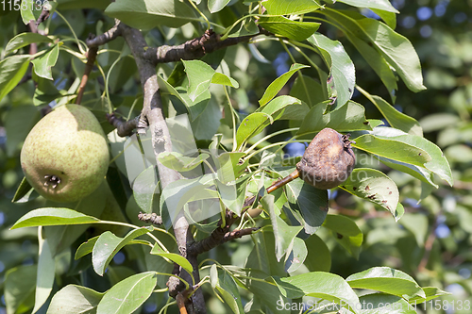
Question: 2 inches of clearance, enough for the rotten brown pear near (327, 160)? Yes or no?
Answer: yes

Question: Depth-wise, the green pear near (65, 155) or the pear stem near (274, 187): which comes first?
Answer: the pear stem

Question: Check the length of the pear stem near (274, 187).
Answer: 1.7 inches

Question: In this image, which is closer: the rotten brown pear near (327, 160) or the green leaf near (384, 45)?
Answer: the rotten brown pear

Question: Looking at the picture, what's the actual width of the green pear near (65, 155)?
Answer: 2.7 inches

